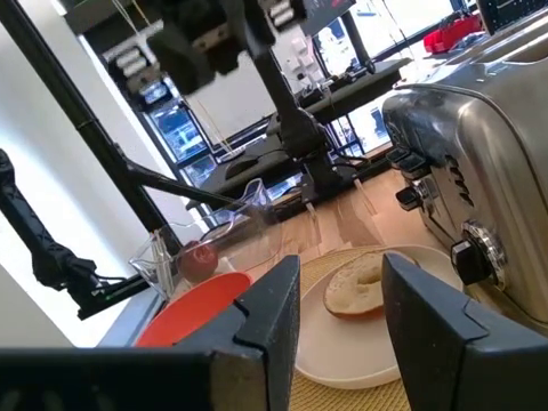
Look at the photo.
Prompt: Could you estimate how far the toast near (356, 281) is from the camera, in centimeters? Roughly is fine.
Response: Approximately 40 cm.

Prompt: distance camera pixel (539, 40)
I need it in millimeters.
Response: 241 mm.

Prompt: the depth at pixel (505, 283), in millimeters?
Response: 246 mm or so.

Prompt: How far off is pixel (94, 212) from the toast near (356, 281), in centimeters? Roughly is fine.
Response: About 342 cm.

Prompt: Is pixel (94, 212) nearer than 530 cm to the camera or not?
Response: yes

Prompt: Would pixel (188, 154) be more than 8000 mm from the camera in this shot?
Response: no

